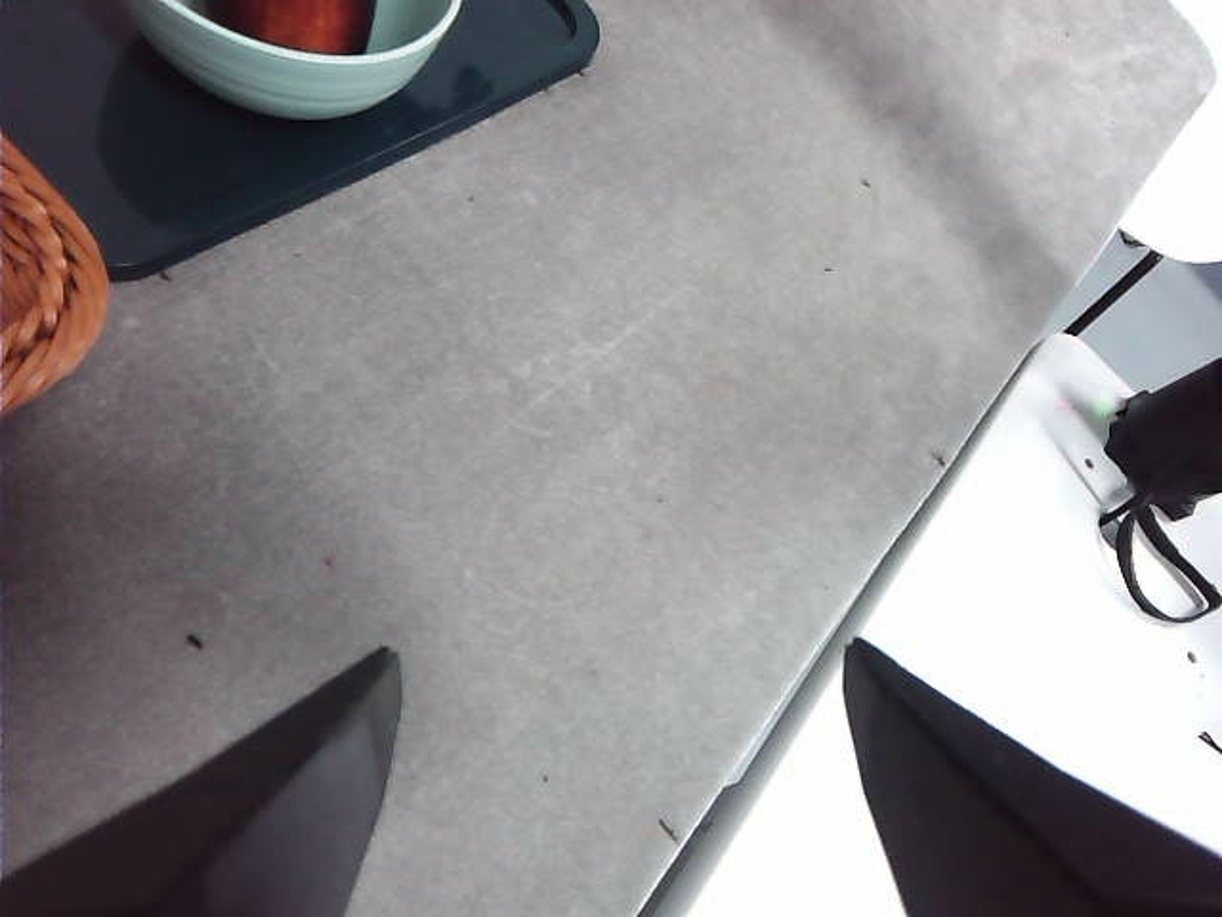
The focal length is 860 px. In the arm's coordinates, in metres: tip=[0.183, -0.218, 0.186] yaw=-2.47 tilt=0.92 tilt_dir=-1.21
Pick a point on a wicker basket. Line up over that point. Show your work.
Wicker basket: pixel (52, 272)
Going straight down, the gripper lands at: (422, 813)
Error right in the picture ≈ -0.115 m
Error up in the picture ≈ 0.109 m
Picture right, in the arm's axes = (cos(yaw), sin(yaw)) = (cos(-2.47), sin(-2.47)) = (-0.783, -0.622)
Picture up, in the arm's axes = (-sin(yaw), cos(yaw)) = (0.622, -0.783)
Move = error right × picture right + error up × picture up = -0.115 × (-0.783, -0.622) + 0.109 × (0.622, -0.783) = (0.158, -0.014) m
New position = tip + move = (0.183, -0.218) + (0.158, -0.014) = (0.341, -0.232) m
Distance to move = √(0.158² + (-0.014)²) = 0.159 m
Lined up before the move (within 0.02 m)? 0.159 ≥ 0.02, so no
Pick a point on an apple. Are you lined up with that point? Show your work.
Apple: pixel (312, 29)
Going straight down, the gripper lands at: (422, 813)
Error right in the picture ≈ -0.076 m
Error up in the picture ≈ 0.244 m
Picture right, in the arm's axes = (cos(yaw), sin(yaw)) = (cos(-2.47), sin(-2.47)) = (-0.783, -0.622)
Picture up, in the arm's axes = (-sin(yaw), cos(yaw)) = (0.622, -0.783)
Move = error right × picture right + error up × picture up = -0.076 × (-0.783, -0.622) + 0.244 × (0.622, -0.783) = (0.211, -0.144) m
New position = tip + move = (0.183, -0.218) + (0.211, -0.144) = (0.394, -0.362) m
Distance to move = √(0.211² + (-0.144)²) = 0.255 m
Lined up (within 0.02 m)? 0.255 ≥ 0.02, so no
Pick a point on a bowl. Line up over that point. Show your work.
Bowl: pixel (264, 77)
Going straight down, the gripper lands at: (422, 813)
Error right in the picture ≈ -0.084 m
Error up in the picture ≈ 0.209 m
Picture right, in the arm's axes = (cos(yaw), sin(yaw)) = (cos(-2.47), sin(-2.47)) = (-0.783, -0.622)
Picture up, in the arm's axes = (-sin(yaw), cos(yaw)) = (0.622, -0.783)
Move = error right × picture right + error up × picture up = -0.084 × (-0.783, -0.622) + 0.209 × (0.622, -0.783) = (0.196, -0.111) m
New position = tip + move = (0.183, -0.218) + (0.196, -0.111) = (0.379, -0.329) m
Distance to move = √(0.196² + (-0.111)²) = 0.225 m
Lined up before the move (within 0.02 m)? 0.225 ≥ 0.02, so no
